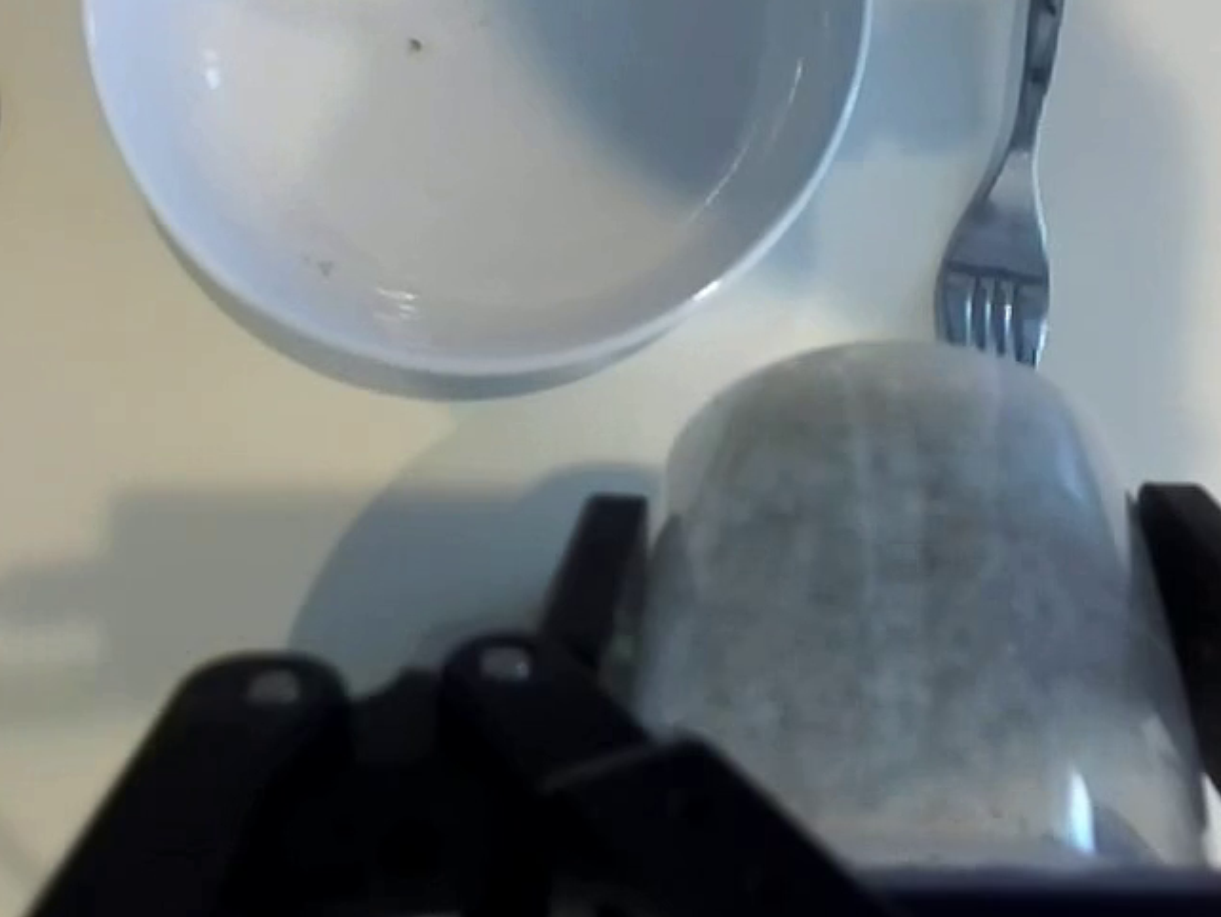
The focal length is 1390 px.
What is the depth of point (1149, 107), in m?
0.369
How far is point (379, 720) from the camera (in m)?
0.121
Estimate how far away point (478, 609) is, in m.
0.360
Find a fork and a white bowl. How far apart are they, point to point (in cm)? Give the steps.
Fork: pixel (997, 261), depth ~ 36.3 cm
White bowl: pixel (472, 118), depth ~ 36.1 cm
Difference in the image plane ~ 14.1 cm
Depth difference = 36.3 - 36.1 = 0.2 cm
Distance = sqrt(difference in the image plane**2 + depth difference**2) = sqrt(14.1**2 + 0.2**2) = 14.1 cm
